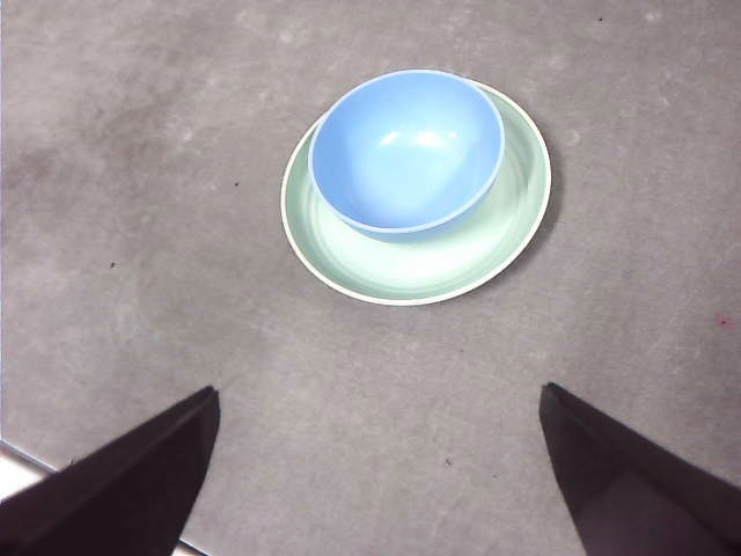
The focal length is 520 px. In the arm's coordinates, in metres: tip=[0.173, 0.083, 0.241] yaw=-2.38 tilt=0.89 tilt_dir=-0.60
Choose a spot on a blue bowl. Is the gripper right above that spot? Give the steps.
Blue bowl: pixel (408, 150)
Spot straight below the gripper: (469, 497)
Offset right in the image ≈ -0.030 m
Offset up in the image ≈ 0.262 m
Image right, in the arm's axes = (cos(yaw), sin(yaw)) = (cos(-2.38), sin(-2.38)) = (-0.724, -0.690)
Image up, in the arm's axes = (-sin(yaw), cos(yaw)) = (0.690, -0.724)
Move = offset right · image right + offset up · image up = -0.030 · (-0.724, -0.690) + 0.262 · (0.690, -0.724) = (0.202, -0.169) m
Target = tip + move = (0.173, 0.083) + (0.202, -0.169) = (0.375, -0.086) m
Length of the move = √(0.202² + (-0.169)²) = 0.263 m
Lined up (within 0.02 m)? 0.263 ≥ 0.02, so no
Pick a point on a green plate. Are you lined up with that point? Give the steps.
Green plate: pixel (435, 269)
Spot straight below the gripper: (469, 497)
Offset right in the image ≈ -0.013 m
Offset up in the image ≈ 0.152 m
Image right, in the arm's axes = (cos(yaw), sin(yaw)) = (cos(-2.38), sin(-2.38)) = (-0.724, -0.690)
Image up, in the arm's axes = (-sin(yaw), cos(yaw)) = (0.690, -0.724)
Move = offset right · image right + offset up · image up = -0.013 · (-0.724, -0.690) + 0.152 · (0.690, -0.724) = (0.114, -0.101) m
Target = tip + move = (0.173, 0.083) + (0.114, -0.101) = (0.287, -0.018) m
Length of the move = √(0.114² + (-0.101)²) = 0.152 m
Lined up (within 0.02 m)? 0.152 ≥ 0.02, so no
